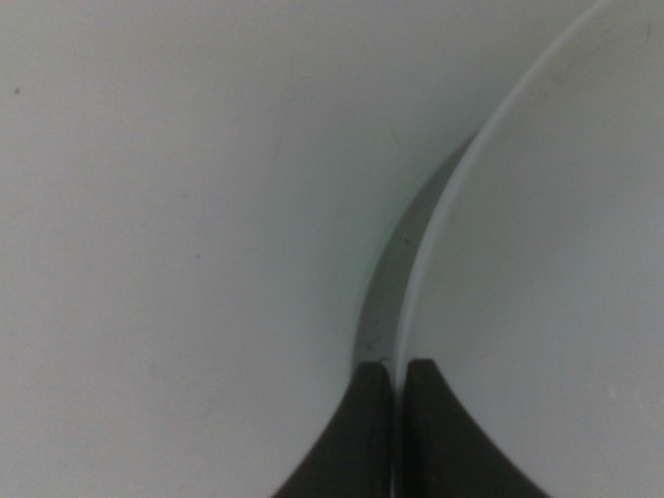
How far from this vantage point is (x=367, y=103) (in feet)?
0.636

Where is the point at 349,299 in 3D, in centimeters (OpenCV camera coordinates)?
(0.5, 1.6, 19.5)

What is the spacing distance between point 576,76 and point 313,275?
94 mm

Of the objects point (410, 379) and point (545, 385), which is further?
point (545, 385)

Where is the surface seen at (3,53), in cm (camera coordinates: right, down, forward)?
(-9.0, -5.4, 17.9)

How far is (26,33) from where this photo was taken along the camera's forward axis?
180mm

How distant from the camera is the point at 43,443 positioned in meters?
0.184

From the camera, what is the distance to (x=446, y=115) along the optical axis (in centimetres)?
19.8

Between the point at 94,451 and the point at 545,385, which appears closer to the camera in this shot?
the point at 545,385

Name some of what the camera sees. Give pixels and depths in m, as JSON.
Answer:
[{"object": "grey bowl", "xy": [570, 263], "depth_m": 0.145}]

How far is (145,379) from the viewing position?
7.37 inches

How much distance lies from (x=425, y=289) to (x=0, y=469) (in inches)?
5.17

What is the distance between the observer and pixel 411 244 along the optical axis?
199mm

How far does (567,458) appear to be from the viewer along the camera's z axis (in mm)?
147

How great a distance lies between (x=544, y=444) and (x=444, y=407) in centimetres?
6.5

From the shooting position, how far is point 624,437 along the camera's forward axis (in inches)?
5.88

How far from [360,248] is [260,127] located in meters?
0.047

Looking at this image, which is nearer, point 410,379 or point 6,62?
point 410,379
